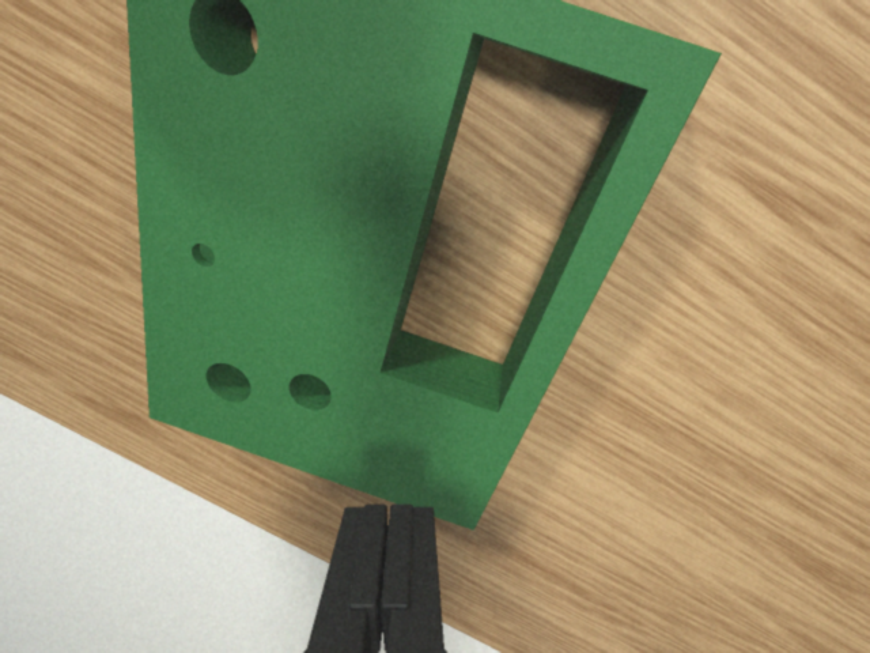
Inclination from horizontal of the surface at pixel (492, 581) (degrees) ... 0 degrees
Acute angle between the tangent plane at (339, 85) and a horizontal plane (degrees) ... 0 degrees
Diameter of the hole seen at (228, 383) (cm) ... 2 cm
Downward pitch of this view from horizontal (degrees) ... 60 degrees
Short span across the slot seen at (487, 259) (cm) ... 4 cm
